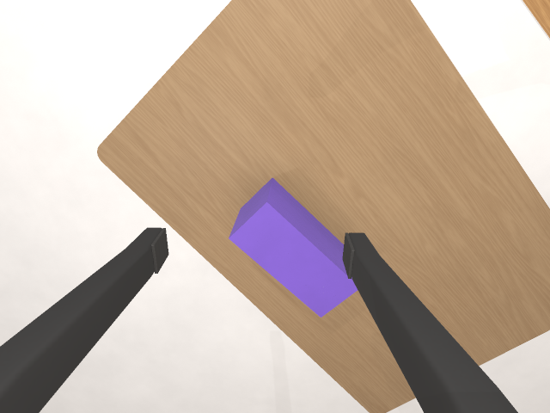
The sideways correction needed to align the end effector with the block is 22 millimetres to the right.
To bring the jaws onto pixel (x=504, y=54) vertically in the wrist view, the gripper should travel 79 millimetres up.
Measured against the claw, pixel (x=109, y=215) lies left.
Right now, pixel (x=202, y=252) is 236 millimetres from the gripper tips.
